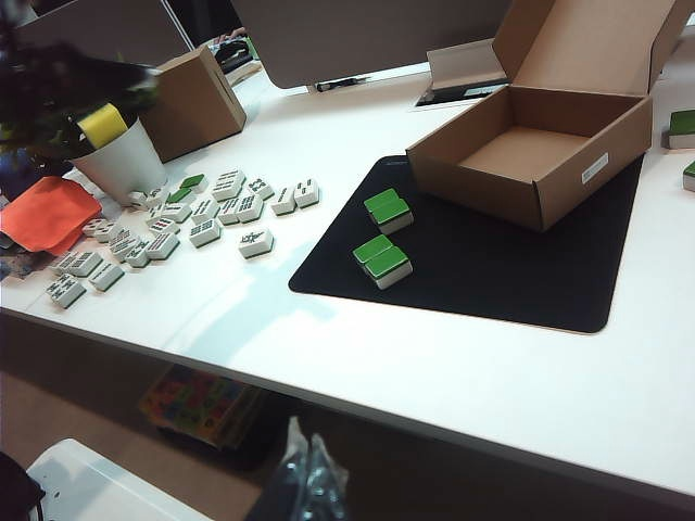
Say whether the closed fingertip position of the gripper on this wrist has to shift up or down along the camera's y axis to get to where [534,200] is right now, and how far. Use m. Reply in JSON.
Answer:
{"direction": "up", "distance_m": 0.095}

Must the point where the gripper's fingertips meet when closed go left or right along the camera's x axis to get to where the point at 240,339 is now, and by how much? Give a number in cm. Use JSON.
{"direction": "left", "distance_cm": 12.5}

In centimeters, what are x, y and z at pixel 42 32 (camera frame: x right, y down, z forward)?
(-82.1, -60.0, 130.3)

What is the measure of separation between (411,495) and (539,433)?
3.049 ft

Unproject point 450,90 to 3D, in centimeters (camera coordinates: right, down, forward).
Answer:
(17.0, -29.7, 87.4)

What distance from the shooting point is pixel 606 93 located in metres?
0.563

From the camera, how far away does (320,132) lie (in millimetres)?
952

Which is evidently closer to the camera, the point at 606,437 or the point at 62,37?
the point at 606,437

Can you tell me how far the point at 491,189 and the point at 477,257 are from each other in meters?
0.075

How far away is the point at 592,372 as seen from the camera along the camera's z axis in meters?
0.393

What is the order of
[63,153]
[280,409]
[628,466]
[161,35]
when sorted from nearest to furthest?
[628,466], [63,153], [161,35], [280,409]

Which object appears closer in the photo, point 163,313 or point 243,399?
point 163,313

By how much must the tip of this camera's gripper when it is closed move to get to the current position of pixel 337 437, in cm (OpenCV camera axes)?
(-3.8, 46.5, 129.2)

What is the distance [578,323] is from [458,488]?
2.892 feet

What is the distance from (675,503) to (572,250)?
0.239 metres

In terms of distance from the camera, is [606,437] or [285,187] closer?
[606,437]

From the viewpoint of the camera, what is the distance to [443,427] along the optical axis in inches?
16.03

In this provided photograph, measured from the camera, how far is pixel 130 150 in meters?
0.972

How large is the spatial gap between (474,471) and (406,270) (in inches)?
32.76

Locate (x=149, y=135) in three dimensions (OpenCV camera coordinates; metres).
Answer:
(-0.459, -0.278, 1.115)

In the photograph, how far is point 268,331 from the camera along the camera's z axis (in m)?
0.577

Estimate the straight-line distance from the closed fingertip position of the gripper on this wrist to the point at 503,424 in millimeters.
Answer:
333

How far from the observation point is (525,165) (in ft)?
2.045

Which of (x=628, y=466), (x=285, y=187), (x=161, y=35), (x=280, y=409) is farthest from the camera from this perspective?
(x=280, y=409)

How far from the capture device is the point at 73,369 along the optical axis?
2056 millimetres

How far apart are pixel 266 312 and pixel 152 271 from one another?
0.283 metres

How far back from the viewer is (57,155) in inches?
38.13
